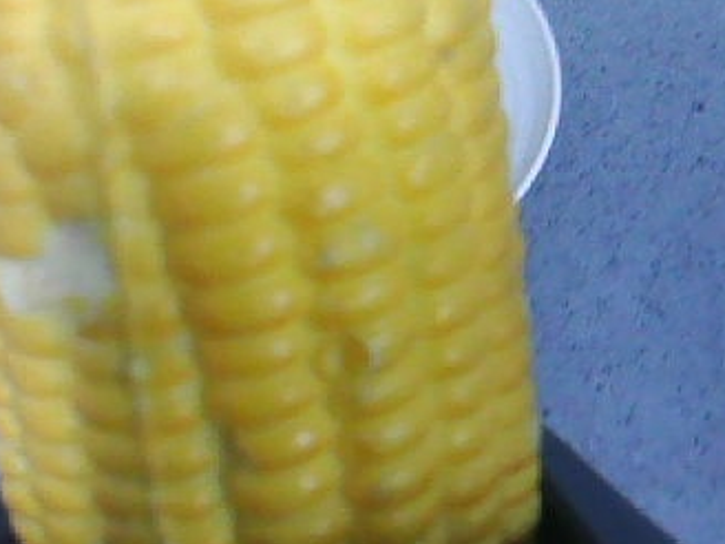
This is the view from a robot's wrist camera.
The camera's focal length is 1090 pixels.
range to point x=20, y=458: 9.2 centimetres
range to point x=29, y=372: 8.6 centimetres
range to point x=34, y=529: 9.2 centimetres
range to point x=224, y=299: 8.0 centimetres
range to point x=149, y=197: 7.7 centimetres
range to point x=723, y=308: 44.0 centimetres
